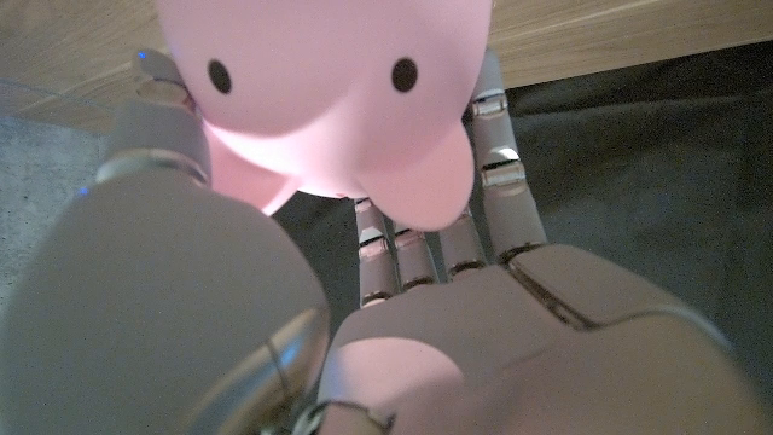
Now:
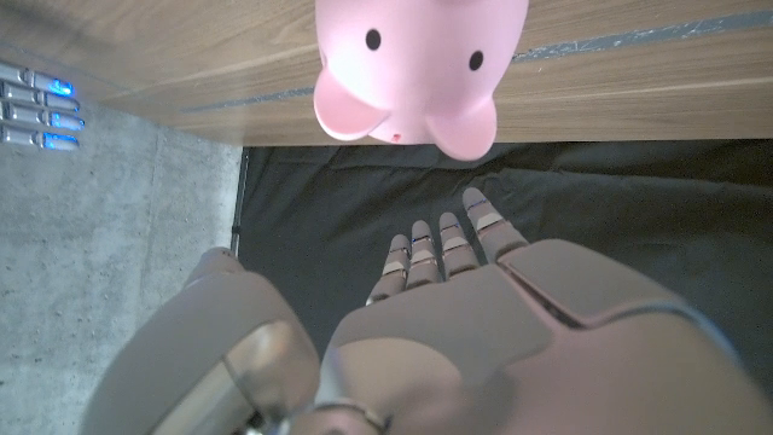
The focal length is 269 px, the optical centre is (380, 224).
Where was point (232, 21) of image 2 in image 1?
out of view
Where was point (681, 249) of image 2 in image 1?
[633, 168]
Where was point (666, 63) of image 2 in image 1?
out of view
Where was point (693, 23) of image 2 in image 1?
out of view
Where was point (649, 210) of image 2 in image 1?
[602, 138]
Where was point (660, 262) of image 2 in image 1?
[616, 184]
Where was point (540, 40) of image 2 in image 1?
out of view
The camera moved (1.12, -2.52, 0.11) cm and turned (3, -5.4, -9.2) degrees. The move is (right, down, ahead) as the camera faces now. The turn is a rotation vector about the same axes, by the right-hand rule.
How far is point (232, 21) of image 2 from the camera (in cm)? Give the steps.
Match in image 1: out of view, so can't triangulate
Depth by eye ≈ 26.3 cm
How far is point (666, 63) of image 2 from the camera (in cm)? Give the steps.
Match in image 1: out of view, so can't triangulate
Depth by eye ≈ 24.3 cm
